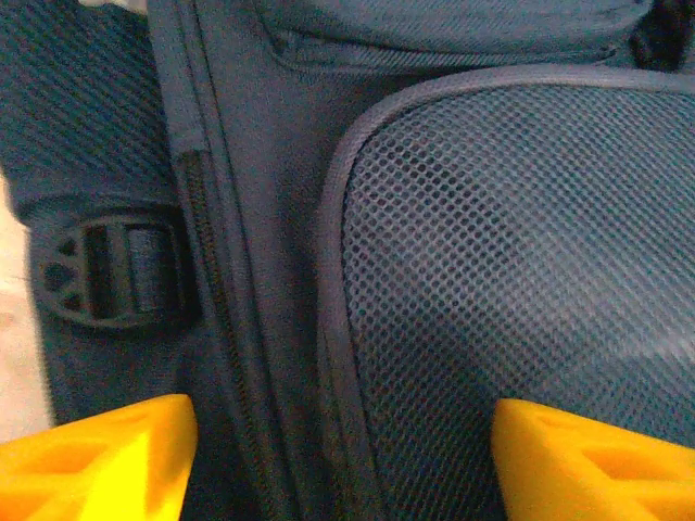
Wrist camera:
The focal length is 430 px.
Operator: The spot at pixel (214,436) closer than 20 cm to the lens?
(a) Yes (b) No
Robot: (a)
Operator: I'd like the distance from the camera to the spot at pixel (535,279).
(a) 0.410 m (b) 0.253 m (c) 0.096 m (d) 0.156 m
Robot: (c)
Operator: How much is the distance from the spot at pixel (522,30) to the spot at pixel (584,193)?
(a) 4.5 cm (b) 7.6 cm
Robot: (a)
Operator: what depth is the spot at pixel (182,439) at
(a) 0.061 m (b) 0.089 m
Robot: (b)
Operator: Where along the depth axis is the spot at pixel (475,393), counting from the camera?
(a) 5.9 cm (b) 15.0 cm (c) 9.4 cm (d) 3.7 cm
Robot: (c)
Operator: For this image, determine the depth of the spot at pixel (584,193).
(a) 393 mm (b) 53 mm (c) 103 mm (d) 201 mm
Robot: (c)
